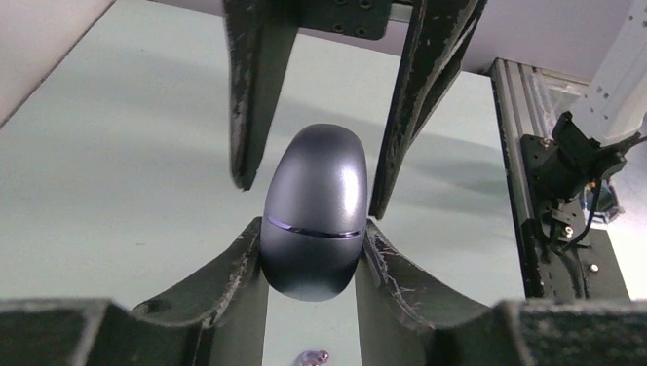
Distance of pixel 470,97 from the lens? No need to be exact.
about 29in
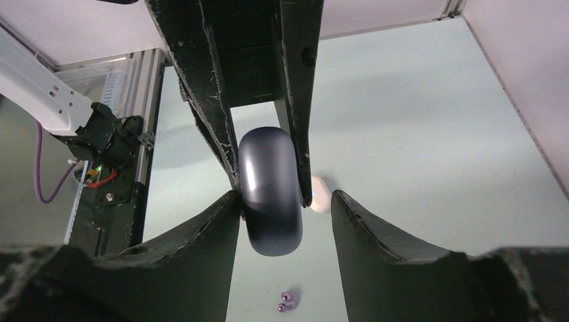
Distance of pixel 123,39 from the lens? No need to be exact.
about 28in
